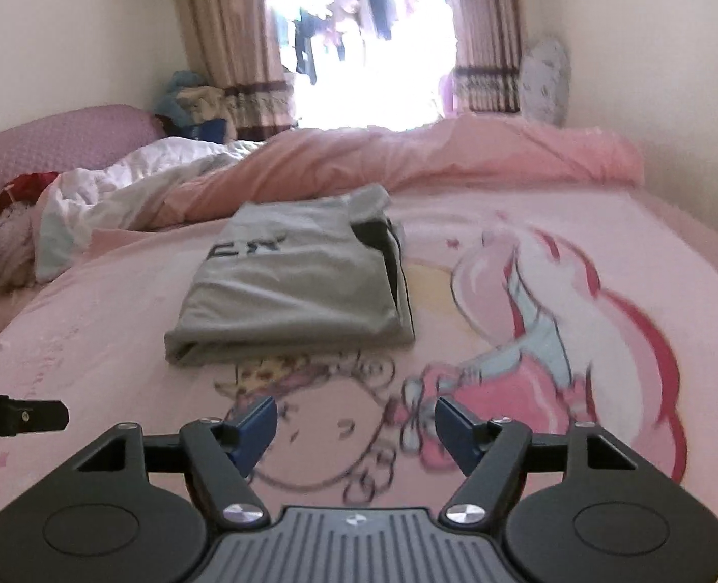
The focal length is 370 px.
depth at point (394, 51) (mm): 2673
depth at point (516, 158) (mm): 856
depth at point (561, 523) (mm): 47
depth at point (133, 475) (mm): 59
